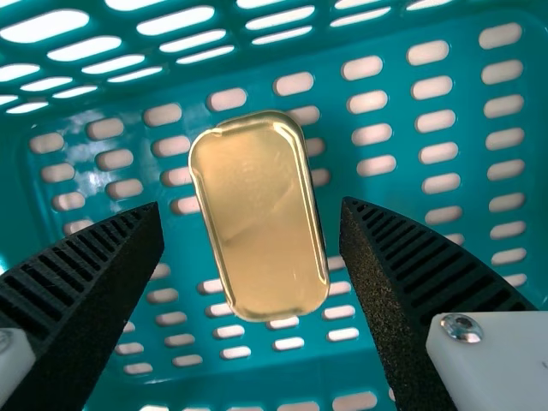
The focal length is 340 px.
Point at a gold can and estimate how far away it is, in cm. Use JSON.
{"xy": [248, 166], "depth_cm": 14.3}
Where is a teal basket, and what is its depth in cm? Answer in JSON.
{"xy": [417, 98], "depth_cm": 18.1}
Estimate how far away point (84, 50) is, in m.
0.11
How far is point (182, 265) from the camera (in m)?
0.21
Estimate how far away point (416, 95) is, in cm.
18.0
